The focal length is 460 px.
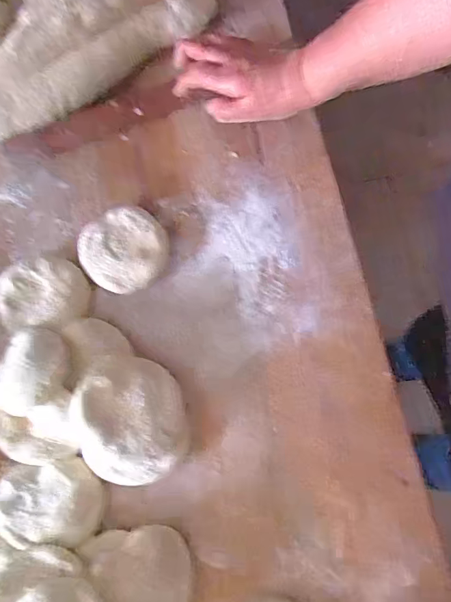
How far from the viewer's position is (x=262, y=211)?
1.740ft

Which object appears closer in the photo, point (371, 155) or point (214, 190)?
point (214, 190)

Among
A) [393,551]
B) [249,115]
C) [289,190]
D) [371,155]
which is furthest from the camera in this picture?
[371,155]

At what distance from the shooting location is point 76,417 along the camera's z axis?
0.440 m

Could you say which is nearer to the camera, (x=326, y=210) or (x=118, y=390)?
(x=118, y=390)

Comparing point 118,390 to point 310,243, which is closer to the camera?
point 118,390

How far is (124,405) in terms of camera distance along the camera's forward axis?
1.452 feet

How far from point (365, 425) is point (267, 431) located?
0.097m

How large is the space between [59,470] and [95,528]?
64 mm

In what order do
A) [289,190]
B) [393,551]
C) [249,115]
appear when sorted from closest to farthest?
1. [393,551]
2. [249,115]
3. [289,190]

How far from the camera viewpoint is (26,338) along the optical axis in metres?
0.465

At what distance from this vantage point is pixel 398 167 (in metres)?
1.329

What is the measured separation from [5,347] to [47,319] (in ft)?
0.166

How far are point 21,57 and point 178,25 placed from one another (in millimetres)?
186

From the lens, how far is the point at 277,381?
1.564ft

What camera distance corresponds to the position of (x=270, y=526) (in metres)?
0.441

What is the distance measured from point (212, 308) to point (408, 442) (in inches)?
9.33

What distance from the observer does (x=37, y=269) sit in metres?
0.500

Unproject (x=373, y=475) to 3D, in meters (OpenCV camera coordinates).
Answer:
(0.143, 0.168, 0.443)

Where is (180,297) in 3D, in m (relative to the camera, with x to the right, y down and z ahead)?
(-0.049, -0.004, 0.501)

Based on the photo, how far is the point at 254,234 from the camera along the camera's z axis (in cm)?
52.2

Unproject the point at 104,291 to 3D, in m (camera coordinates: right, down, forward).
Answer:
(-0.132, -0.011, 0.502)

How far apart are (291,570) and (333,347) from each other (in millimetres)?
216
